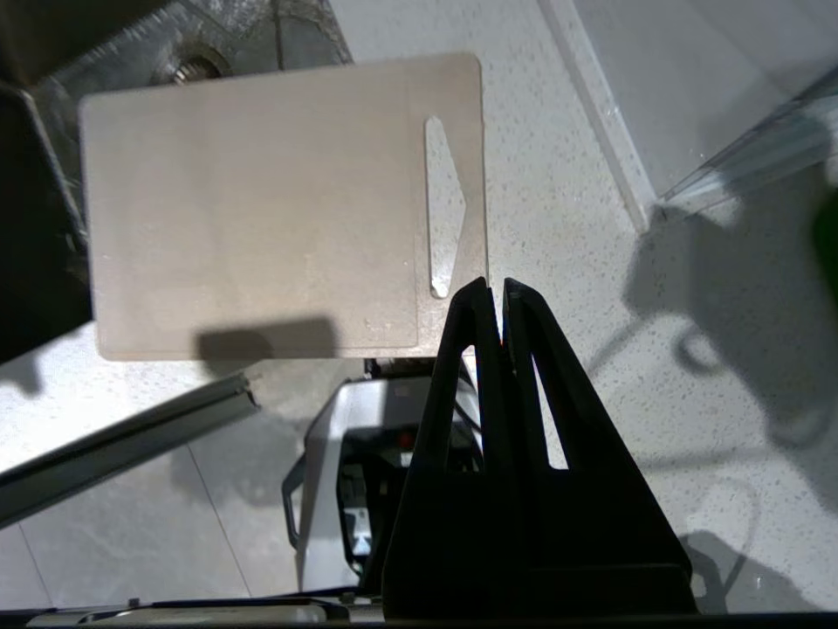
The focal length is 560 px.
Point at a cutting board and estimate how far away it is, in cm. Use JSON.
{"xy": [257, 171], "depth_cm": 50.1}
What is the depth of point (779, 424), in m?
0.440
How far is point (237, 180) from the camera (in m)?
0.505
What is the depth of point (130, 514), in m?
1.674
